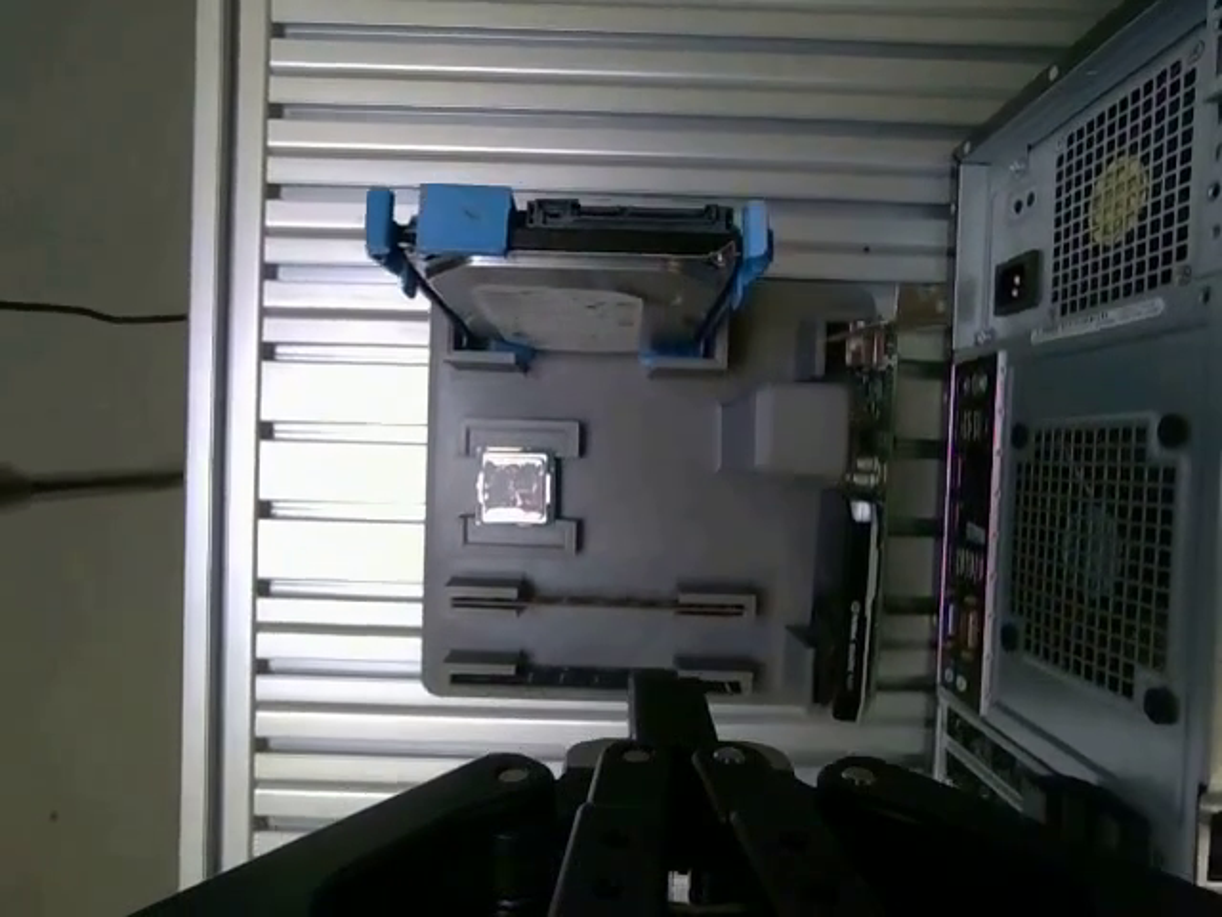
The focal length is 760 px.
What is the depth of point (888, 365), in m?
0.291
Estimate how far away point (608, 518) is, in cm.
36.7
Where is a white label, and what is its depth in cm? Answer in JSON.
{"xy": [537, 316], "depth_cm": 28.5}
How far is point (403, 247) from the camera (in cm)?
22.2
